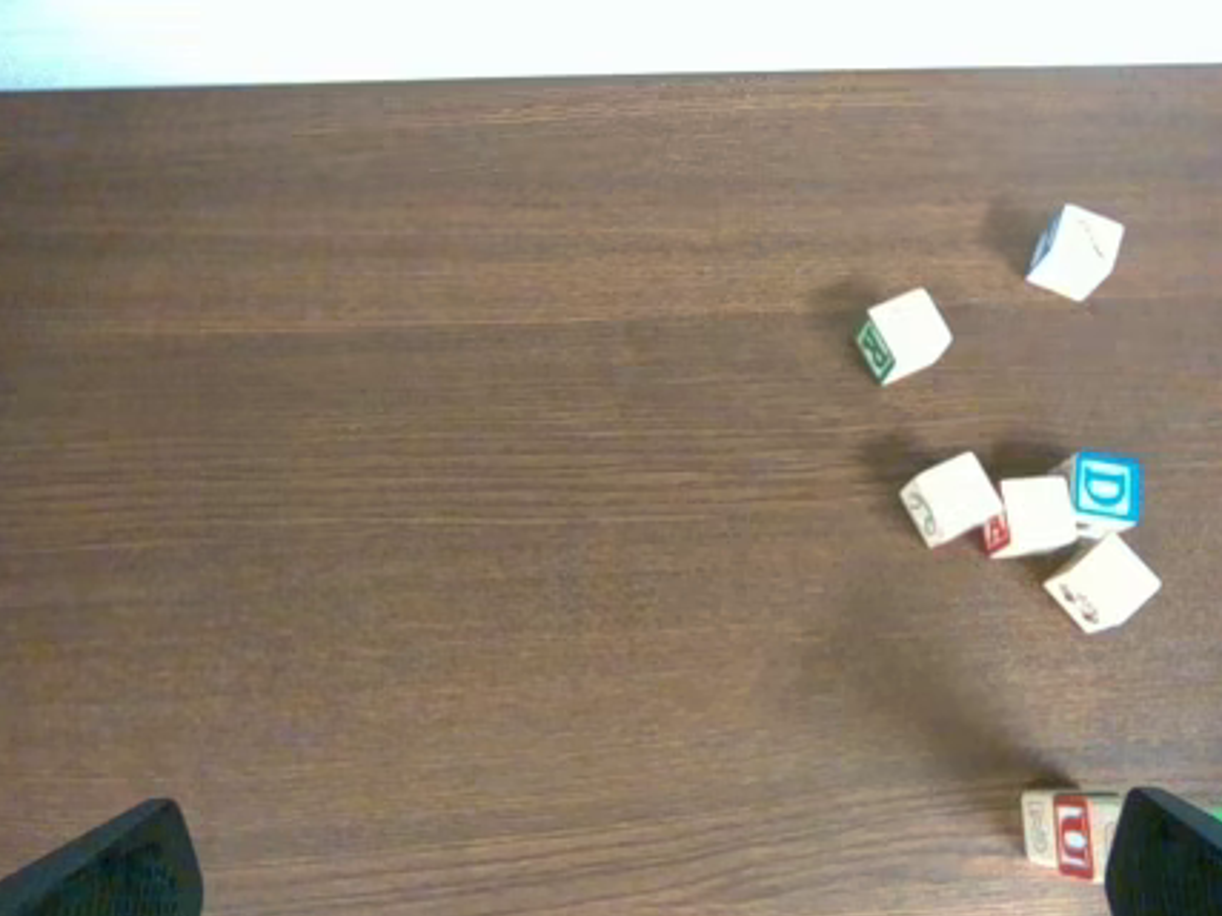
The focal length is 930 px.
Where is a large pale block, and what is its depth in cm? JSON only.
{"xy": [954, 502], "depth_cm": 41.7}
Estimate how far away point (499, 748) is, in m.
0.407
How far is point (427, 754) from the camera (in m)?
0.405
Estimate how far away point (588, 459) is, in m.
0.446
